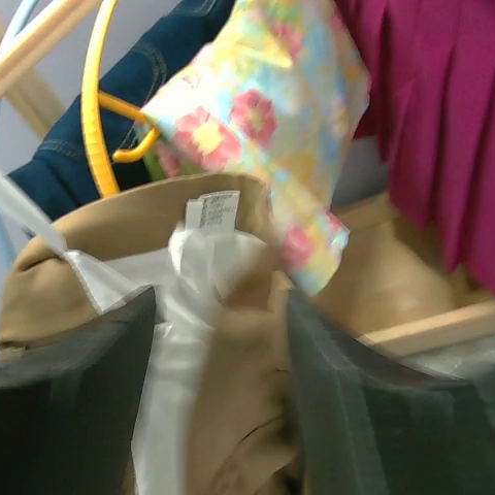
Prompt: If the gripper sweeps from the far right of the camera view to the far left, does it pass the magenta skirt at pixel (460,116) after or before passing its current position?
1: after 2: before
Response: 2

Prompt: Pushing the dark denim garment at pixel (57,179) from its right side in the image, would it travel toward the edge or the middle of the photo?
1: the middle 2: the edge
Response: 2

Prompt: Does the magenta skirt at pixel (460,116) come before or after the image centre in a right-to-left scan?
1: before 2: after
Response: 1

